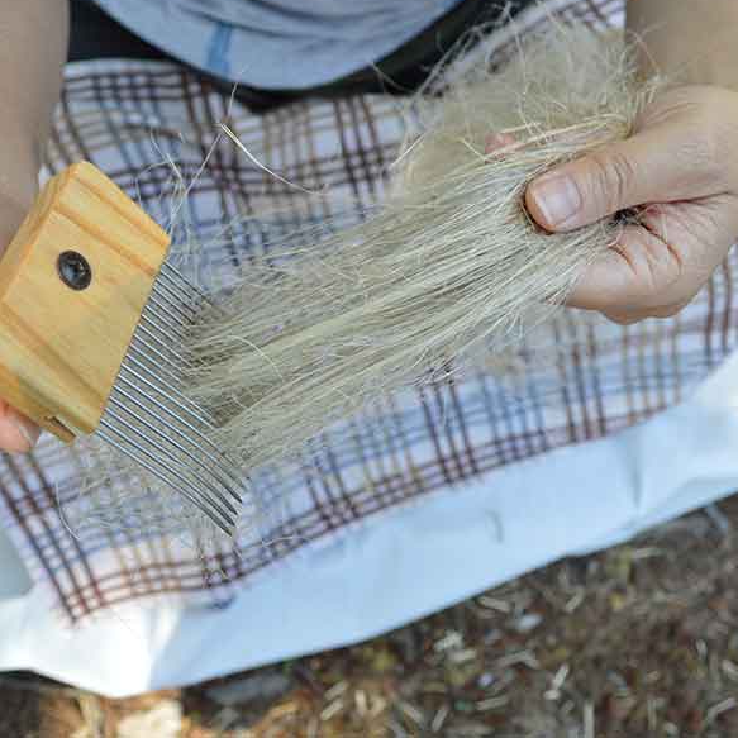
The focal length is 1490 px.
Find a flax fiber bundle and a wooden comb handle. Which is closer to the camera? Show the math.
Flax fiber bundle: pixel (401, 270), depth: about 54.9 cm
Wooden comb handle: pixel (63, 301), depth: about 48.1 cm
Compare the depths: 48.1 < 54.9
Closer to the camera: wooden comb handle
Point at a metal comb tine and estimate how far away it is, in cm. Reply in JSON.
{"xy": [172, 453], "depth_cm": 52.9}
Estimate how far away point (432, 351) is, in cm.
56.0
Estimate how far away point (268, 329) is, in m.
0.56
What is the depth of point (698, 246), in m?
0.58
